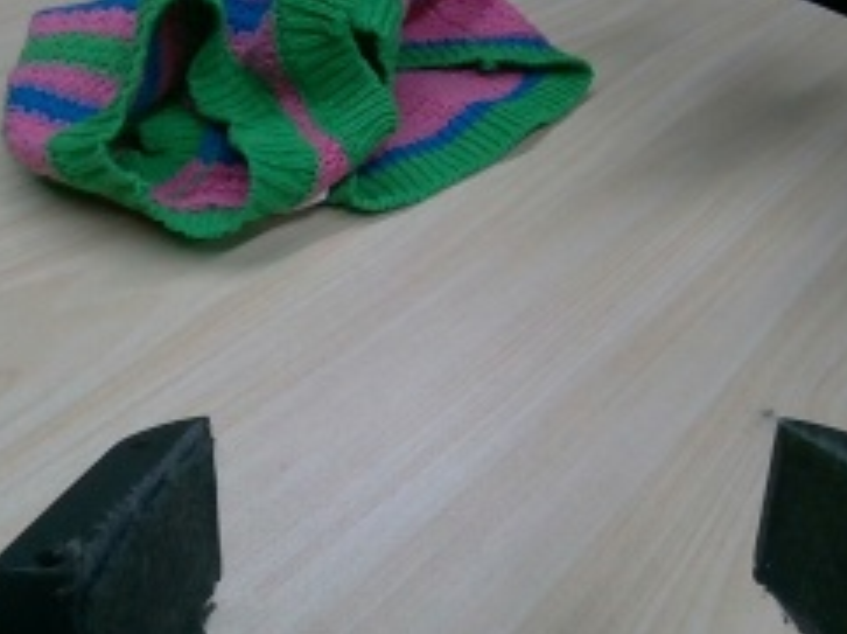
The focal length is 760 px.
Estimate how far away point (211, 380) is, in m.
0.194
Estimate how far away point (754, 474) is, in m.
0.197
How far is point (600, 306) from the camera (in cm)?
23.1
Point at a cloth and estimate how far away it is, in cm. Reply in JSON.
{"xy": [278, 92], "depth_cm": 23.6}
